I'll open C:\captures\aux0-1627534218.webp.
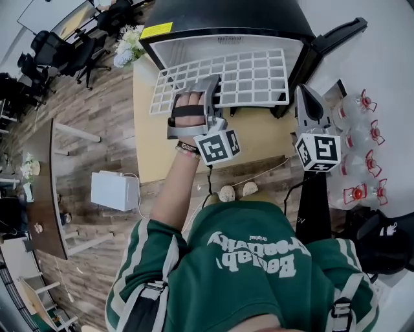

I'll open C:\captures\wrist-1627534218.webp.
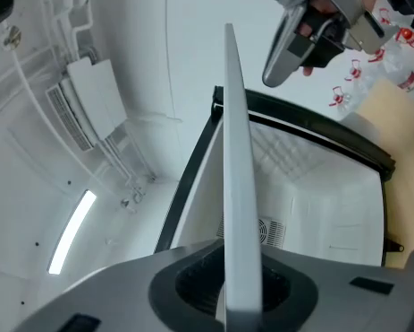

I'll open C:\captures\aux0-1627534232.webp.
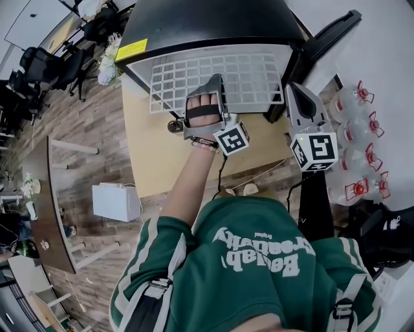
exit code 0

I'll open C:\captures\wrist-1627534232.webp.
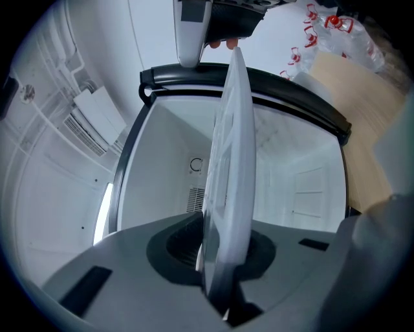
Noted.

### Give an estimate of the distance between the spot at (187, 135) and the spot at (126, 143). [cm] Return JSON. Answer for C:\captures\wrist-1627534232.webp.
{"value_cm": 14}

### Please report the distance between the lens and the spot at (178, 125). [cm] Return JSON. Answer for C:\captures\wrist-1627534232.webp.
{"value_cm": 20}

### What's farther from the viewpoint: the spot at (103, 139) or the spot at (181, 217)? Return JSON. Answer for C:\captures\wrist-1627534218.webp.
{"value": "spot at (103, 139)"}

